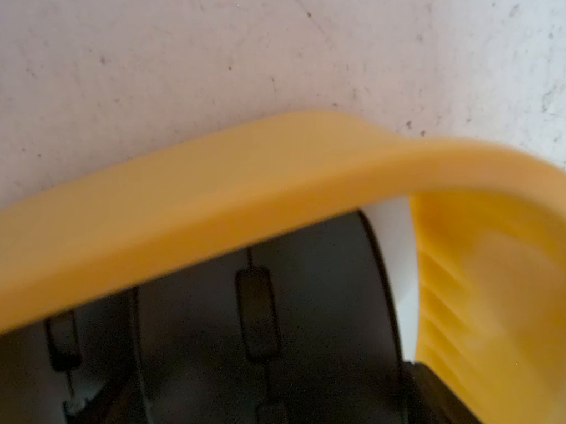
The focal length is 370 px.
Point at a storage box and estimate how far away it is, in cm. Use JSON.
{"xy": [256, 193], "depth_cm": 4.4}
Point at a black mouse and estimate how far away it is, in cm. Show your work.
Position in the image: (314, 307)
Edge pixels: (145, 401), (401, 356)
Apparent size = √((401 - 145)² + (401 - 356)²) = 260 px
True size ≈ 5.4 cm
Depth = focal length · true size / apparent size = 370 · 5.4 / 260 = 7.7 cm
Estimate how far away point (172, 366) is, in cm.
7.6
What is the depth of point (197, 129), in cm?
10.4
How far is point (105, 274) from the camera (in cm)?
4.2
